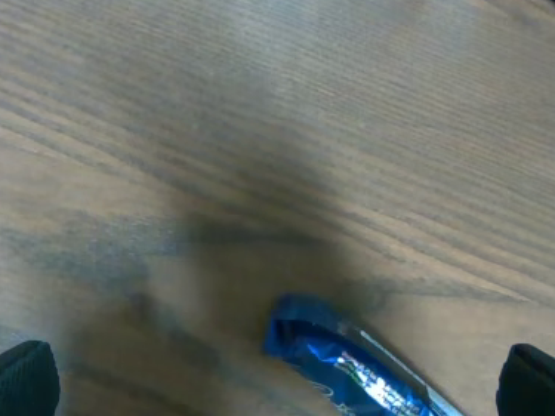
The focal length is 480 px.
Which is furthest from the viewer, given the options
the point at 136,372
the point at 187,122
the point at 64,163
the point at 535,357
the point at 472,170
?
the point at 472,170

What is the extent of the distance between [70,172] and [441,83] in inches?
7.82

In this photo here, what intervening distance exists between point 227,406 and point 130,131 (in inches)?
4.82

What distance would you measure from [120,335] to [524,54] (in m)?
0.278

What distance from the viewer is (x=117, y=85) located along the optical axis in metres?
0.219

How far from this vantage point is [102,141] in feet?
0.682

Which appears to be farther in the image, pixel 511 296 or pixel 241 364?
pixel 511 296

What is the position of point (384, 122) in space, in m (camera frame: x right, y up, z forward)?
(0.055, 0.044, 0.248)

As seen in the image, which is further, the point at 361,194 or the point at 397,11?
the point at 397,11

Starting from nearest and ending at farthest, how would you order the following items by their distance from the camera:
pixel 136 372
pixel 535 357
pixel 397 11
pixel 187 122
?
pixel 535 357, pixel 136 372, pixel 187 122, pixel 397 11

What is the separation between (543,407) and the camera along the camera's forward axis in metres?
0.080

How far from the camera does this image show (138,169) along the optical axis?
0.207 meters

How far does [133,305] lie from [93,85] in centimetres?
10.2

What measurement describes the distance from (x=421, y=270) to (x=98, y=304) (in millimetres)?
141

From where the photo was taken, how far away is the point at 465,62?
277 millimetres

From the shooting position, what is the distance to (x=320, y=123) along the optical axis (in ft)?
0.781

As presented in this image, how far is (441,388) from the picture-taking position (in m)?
0.207

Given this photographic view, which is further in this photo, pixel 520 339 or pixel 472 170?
pixel 472 170

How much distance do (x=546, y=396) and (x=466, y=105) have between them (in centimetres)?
21.5

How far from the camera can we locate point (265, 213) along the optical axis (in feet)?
0.704

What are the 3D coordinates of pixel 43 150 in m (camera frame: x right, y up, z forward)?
(-0.099, 0.024, 0.200)

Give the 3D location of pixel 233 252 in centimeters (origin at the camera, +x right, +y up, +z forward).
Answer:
(-1.9, -1.9, 20.5)

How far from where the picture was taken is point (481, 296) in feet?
0.743
